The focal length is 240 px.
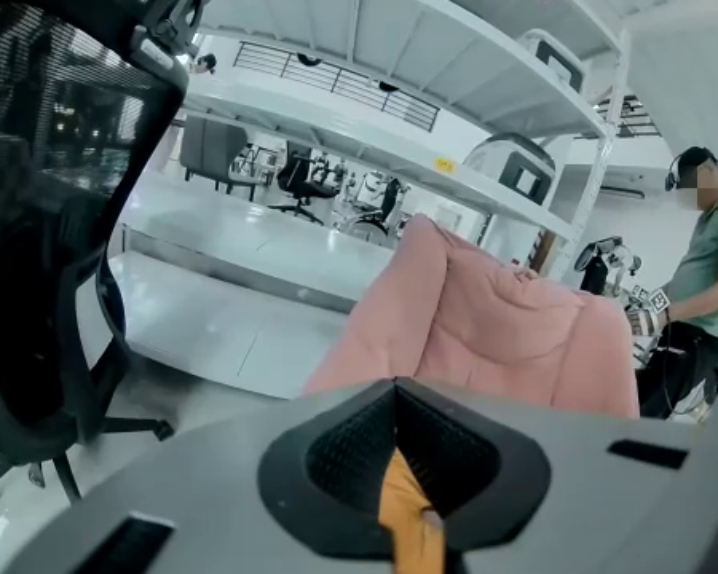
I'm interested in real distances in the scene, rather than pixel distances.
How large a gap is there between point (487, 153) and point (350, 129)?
52.9cm

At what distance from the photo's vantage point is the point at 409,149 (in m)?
0.51

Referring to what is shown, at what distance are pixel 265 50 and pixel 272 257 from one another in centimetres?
709.6

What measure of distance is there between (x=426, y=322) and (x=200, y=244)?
596mm

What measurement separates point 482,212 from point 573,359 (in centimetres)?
93.7

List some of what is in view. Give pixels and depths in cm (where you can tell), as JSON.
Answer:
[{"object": "pink chair", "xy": [504, 321], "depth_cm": 46.9}, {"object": "standing person", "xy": [712, 267]}]

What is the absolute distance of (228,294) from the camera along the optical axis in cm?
95.7

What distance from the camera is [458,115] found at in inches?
36.88

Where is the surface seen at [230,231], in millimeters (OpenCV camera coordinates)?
(-385, -154, 668)

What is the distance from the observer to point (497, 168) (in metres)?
0.67

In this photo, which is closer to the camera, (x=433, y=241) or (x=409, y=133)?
(x=433, y=241)

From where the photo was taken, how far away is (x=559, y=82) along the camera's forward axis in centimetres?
40.7

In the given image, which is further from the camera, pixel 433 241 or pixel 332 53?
pixel 332 53

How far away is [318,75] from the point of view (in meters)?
4.33

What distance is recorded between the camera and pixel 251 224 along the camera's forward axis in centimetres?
80.6

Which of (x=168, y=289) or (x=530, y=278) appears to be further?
(x=168, y=289)

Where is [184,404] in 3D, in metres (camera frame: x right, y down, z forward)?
(-0.605, 0.417, 0.724)

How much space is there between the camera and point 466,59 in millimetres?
525
